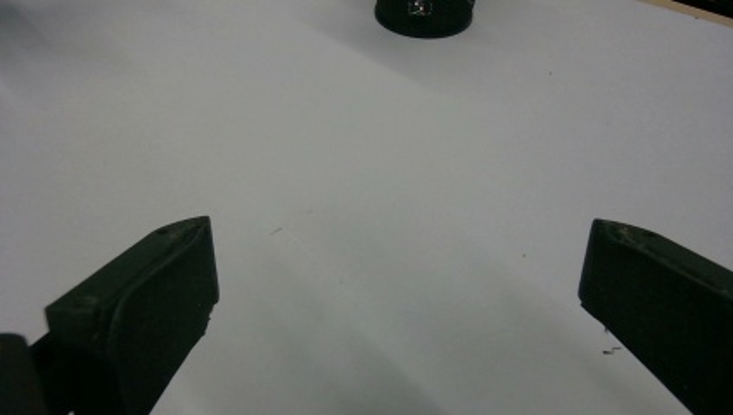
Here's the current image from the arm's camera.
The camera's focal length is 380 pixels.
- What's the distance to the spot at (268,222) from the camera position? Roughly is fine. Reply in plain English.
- Estimated at 19 centimetres.
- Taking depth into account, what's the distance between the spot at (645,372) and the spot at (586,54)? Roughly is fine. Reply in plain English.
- roughly 24 centimetres
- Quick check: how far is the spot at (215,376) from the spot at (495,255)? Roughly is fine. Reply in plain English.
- Approximately 13 centimetres.
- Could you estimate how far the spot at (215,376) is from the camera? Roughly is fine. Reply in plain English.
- Close to 14 centimetres.
